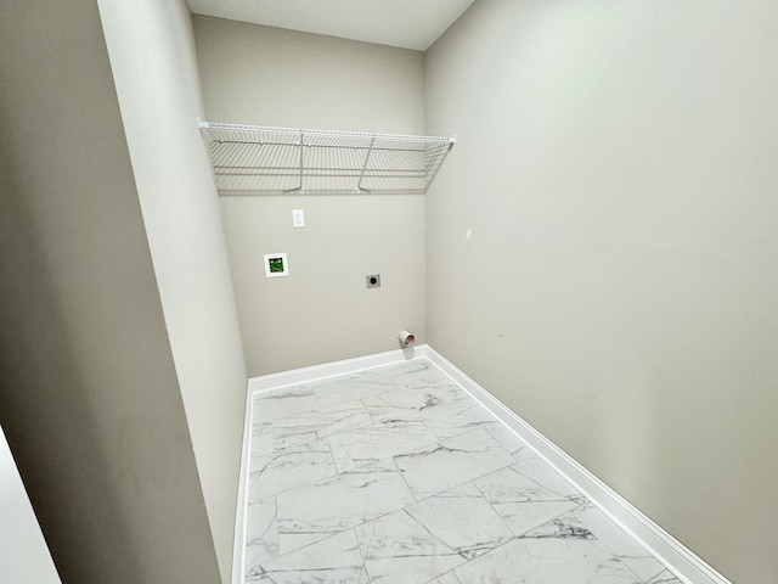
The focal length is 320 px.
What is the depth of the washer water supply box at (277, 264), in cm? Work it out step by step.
Endpoints: (264, 265), (288, 265)
Real size ≈ 15.2 cm
Size in pixels = 288 − 264 = 24 px
Depth = focal length × real size / size in pixels = 320 × 15.2 / 24 = 202.7 cm
